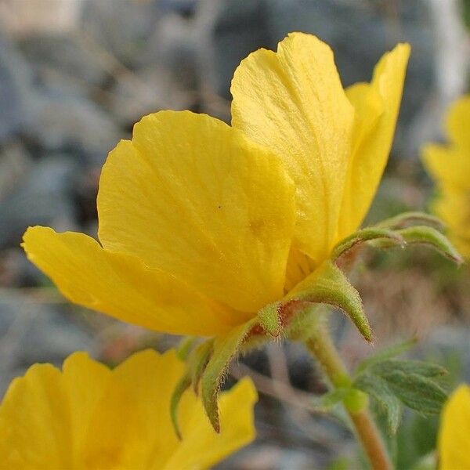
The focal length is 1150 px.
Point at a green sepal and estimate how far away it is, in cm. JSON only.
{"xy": [221, 367], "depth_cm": 7.0}
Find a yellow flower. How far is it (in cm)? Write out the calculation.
Position in the image: (230, 196)
Edge pixels: (77, 302), (406, 61)
Size in pixels = √((406 − 77)² + (302 − 61)²) = 408 px
Physical size ≈ 2.5 cm
Depth = focal length × physical size / size in pixels = 1150 × 2.5 / 408 = 7.0 cm
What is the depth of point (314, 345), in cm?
8.2
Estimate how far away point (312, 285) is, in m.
0.072
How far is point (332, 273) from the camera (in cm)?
7.2
